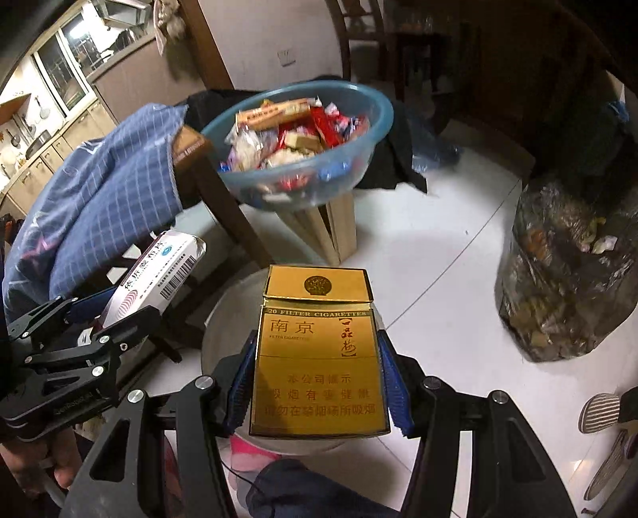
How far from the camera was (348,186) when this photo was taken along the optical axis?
0.363m

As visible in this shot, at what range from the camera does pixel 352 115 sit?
0.408 meters

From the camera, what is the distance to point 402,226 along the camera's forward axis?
641mm

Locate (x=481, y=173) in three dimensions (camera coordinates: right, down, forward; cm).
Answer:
(58.7, -35.7, 68.9)

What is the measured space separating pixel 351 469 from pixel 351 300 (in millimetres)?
475

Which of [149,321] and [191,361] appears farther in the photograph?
[191,361]

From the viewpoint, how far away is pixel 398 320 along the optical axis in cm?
52.4

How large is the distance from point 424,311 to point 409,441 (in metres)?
0.294

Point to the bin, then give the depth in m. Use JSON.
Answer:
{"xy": [223, 319], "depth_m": 0.347}

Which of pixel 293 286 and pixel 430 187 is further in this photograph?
pixel 430 187

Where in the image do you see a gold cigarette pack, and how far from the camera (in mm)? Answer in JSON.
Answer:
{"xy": [317, 351], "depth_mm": 102}

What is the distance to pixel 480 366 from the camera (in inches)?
16.98

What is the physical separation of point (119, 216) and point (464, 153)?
103.7cm

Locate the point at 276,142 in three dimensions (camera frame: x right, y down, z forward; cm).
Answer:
(-7.3, -22.2, 37.6)

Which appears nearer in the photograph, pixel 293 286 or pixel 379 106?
pixel 293 286

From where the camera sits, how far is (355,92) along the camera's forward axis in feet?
1.254

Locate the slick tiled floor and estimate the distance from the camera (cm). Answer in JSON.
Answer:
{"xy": [435, 279], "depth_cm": 55.2}

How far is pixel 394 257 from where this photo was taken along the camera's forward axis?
0.601 meters

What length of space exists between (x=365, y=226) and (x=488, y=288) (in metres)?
0.374

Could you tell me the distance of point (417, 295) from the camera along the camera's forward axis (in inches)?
21.30
